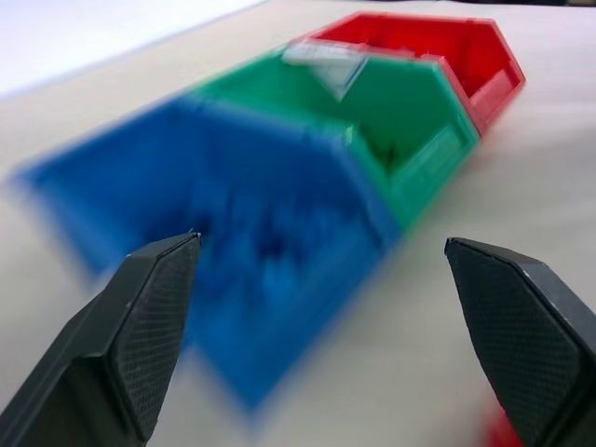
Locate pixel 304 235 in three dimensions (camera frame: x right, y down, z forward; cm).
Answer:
(0.4, 0.6, 20.7)

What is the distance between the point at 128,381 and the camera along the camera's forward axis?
6.0 cm

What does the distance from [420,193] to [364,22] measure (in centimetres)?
25.5

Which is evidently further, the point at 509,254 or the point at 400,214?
the point at 400,214

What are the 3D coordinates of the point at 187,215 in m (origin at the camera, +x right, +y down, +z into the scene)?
(-0.076, -0.007, 0.255)

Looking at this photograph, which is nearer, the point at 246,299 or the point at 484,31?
the point at 246,299

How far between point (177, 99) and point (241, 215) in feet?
0.282

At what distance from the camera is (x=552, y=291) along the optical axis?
0.219 feet

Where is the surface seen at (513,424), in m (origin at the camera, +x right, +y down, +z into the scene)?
(0.043, 0.039, 0.071)

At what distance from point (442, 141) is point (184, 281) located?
204 mm

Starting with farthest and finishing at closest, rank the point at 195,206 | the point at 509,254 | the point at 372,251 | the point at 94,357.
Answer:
1. the point at 195,206
2. the point at 372,251
3. the point at 509,254
4. the point at 94,357

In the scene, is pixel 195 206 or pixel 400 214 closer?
pixel 400 214

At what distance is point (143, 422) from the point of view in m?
0.066

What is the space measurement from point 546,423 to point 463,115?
22.9cm

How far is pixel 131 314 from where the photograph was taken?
62mm

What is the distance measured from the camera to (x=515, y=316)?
0.233 ft

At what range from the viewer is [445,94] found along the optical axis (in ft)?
0.816

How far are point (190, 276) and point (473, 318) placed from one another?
2.81 inches

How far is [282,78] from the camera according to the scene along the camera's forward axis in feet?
0.971

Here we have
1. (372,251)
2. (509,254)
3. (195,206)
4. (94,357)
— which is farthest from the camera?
(195,206)

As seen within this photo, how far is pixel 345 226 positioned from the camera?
18.9 cm

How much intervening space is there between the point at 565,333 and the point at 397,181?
0.467ft

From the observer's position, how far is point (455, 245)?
99mm
